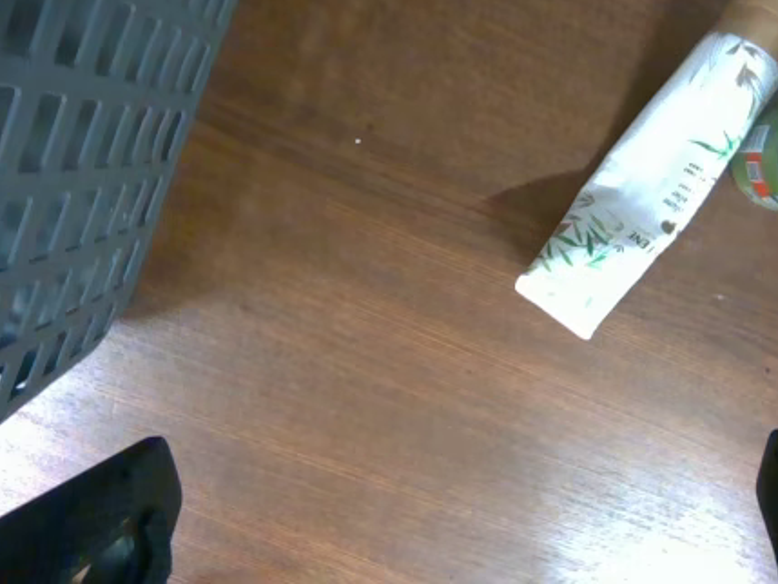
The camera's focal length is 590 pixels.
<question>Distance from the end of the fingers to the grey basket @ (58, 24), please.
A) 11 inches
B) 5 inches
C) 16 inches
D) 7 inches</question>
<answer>D</answer>
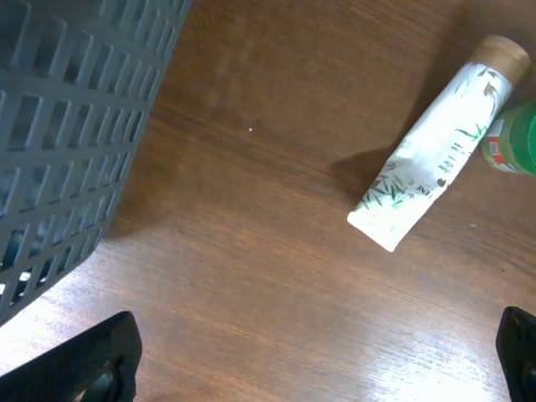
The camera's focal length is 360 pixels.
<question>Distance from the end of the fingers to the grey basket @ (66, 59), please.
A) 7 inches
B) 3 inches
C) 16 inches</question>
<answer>A</answer>
